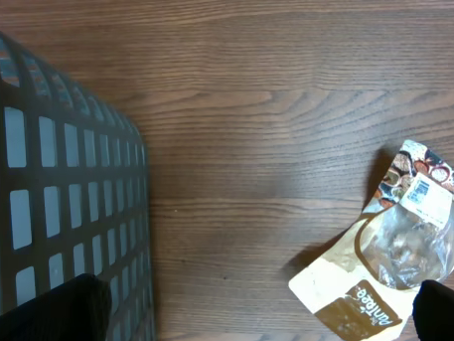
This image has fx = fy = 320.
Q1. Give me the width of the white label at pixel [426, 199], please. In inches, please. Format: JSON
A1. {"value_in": 1.9}

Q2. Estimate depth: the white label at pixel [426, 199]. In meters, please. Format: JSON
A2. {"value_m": 0.319}

